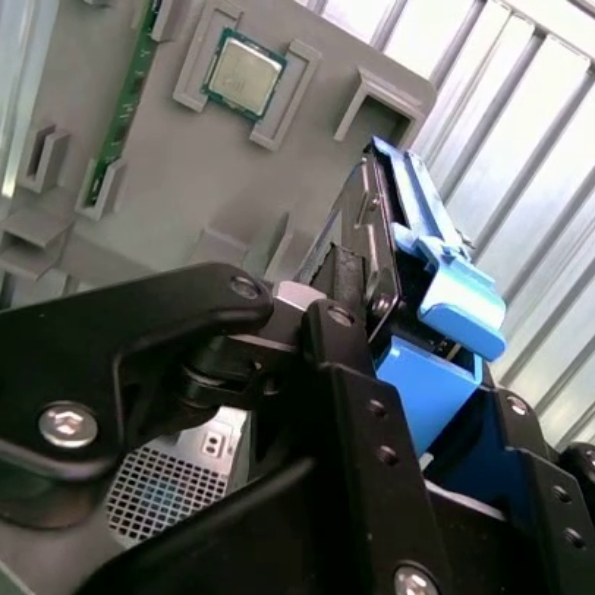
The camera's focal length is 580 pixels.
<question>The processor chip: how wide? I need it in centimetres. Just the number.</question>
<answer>3</answer>
